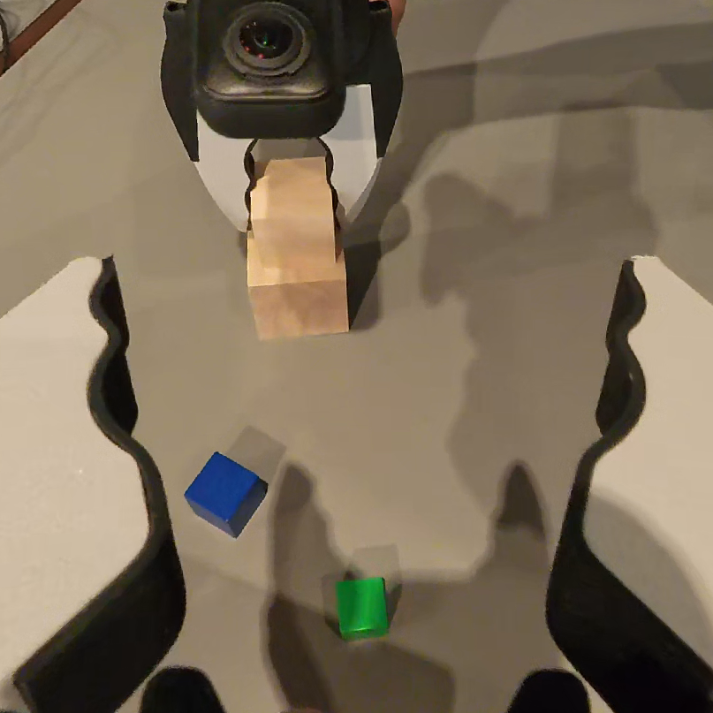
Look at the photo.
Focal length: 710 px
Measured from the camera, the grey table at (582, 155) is 18.5 in away.
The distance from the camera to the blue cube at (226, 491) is 13.0 in.
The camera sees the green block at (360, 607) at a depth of 12.1 in.
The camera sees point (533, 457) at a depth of 14.2 in.
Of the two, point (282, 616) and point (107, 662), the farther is point (282, 616).
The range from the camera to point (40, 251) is 17.2 in.
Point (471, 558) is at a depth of 13.3 in.
